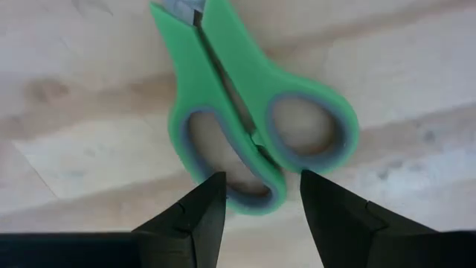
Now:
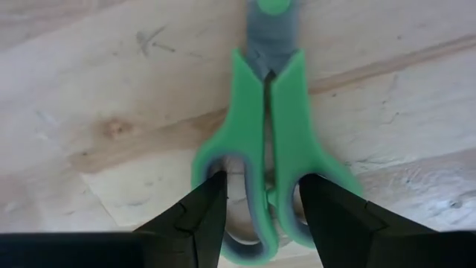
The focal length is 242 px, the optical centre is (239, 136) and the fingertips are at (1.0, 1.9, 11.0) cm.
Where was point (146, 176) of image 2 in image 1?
[88, 144]
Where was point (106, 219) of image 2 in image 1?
[45, 191]
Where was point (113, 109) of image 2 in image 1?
[46, 70]
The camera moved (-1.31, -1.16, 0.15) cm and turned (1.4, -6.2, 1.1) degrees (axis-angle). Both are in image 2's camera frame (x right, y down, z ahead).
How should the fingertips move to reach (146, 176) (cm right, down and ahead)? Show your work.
In image 1: (88, 144)
Lens distortion: small
With the camera's turn undone = (88, 144) rotated by (-1.4, 6.2, -1.1) degrees = (122, 152)
Parallax in x = 122 − 146 = -24 px
Pixels from centre = 122 − 239 = -117 px
Depth = (focal length × move right − pixels from centre × move ahead) / parallax = (242 × (-1.31) − (-117) × 0.15) / (-24) = (-317.02 − (-17.55)) / (-24) = -299.47 / (-24) = 12.5 cm
Right of the camera = (x − centre x) × depth / focal length = (146 − 239) × 12.5 / 242 = -4.8 cm
Down from the camera = (y − centre y) × depth / focal length = (176 − 136) × 12.5 / 242 = 2.1 cm
Offset = (right, down, depth) − fingertips = (-4.8, 2.1, 12.5) − (1.0, 1.9, 11.0) = (-5.8, 0.2, 1.5) cm
If I closed now, would that point be between the fingertips? no
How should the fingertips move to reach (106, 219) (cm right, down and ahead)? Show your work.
In image 1: (45, 191)
Lens distortion: small
With the camera's turn undone = (45, 191) rotated by (-1.4, 6.2, -1.1) degrees = (85, 196)
Parallax in y = 196 − 219 = -23 px
Pixels from centre = 196 − 136 = 60 px
Depth = (focal length × move down − pixels from centre × move ahead) / parallax = (242 × (-1.16) − 60 × 0.15) / (-23) = (-280.72 − 9) / (-23) = -289.72 / (-23) = 12.6 cm
Right of the camera = (x − centre x) × depth / focal length = (106 − 239) × 12.6 / 242 = -6.9 cm
Down from the camera = (y − centre y) × depth / focal length = (219 − 136) × 12.6 / 242 = 4.3 cm
Offset = (right, down, depth) − fingertips = (-6.9, 4.3, 12.6) − (1.0, 1.9, 11.0) = (-7.9, 2.4, 1.6) cm
If I closed now, would that point be between the fingertips? no
